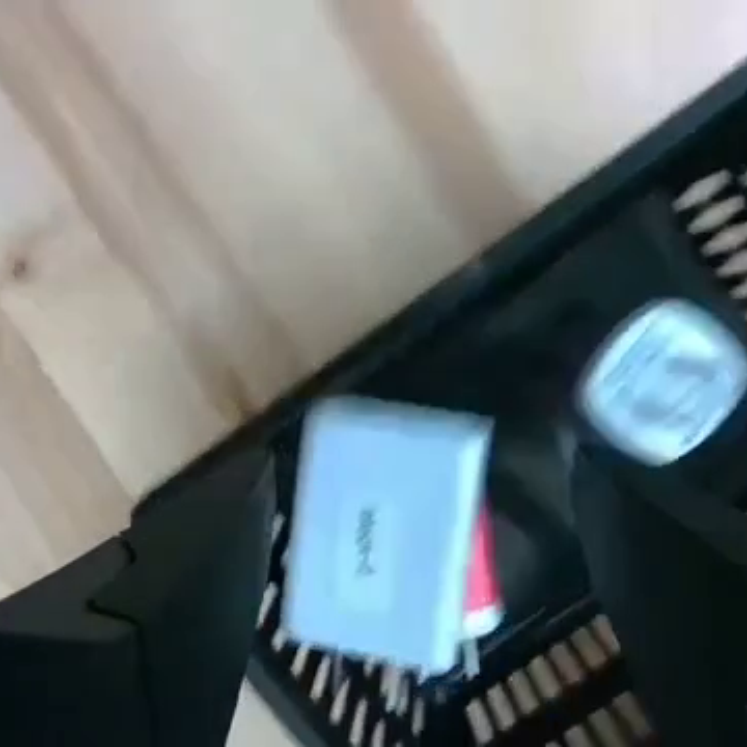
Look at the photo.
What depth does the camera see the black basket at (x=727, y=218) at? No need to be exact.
16 centimetres.
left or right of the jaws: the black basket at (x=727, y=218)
Right.
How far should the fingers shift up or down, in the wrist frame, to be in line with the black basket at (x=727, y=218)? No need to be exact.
Up by 3 centimetres.
